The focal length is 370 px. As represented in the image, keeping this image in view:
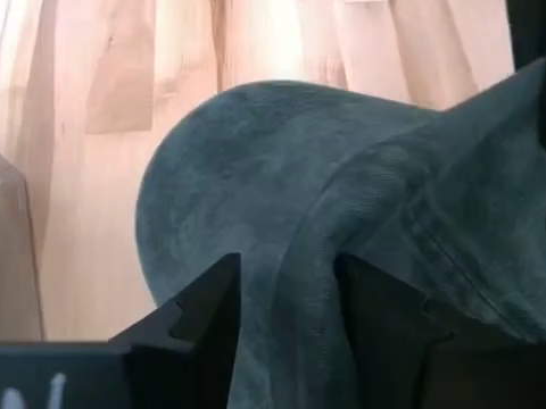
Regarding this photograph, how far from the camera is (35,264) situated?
0.208 metres

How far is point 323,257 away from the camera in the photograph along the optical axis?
10.4 cm

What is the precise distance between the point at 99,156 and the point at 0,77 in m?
0.105

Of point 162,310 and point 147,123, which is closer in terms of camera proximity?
point 162,310

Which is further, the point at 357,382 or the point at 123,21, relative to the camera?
the point at 123,21

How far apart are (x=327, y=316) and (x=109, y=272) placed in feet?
0.506

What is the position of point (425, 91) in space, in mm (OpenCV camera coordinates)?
(106, -79, 262)

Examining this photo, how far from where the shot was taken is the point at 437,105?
0.846ft

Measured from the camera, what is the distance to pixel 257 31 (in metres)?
0.276

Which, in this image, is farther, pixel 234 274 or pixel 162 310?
pixel 234 274

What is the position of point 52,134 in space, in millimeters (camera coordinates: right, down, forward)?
(-147, -47, 239)

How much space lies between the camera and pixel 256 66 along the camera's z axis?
0.264 metres

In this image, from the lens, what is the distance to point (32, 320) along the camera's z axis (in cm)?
19.5

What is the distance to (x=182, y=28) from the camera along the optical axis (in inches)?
10.82

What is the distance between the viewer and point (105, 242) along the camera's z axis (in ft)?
0.702

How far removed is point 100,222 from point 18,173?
6.7cm

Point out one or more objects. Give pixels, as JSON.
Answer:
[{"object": "hat", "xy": [265, 149]}]

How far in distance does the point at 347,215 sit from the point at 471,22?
264mm
